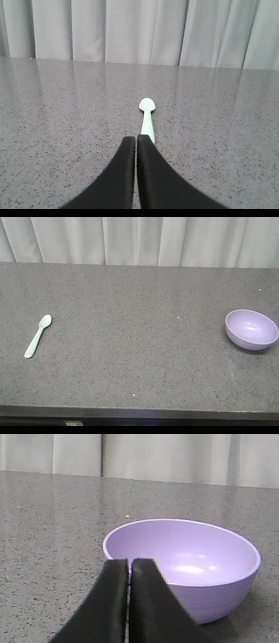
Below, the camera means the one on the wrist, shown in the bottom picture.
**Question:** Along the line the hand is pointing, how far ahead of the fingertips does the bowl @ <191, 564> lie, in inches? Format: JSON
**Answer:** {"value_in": 10.1}

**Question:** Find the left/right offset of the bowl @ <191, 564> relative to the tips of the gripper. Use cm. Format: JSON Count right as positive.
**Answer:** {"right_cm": 6.1}

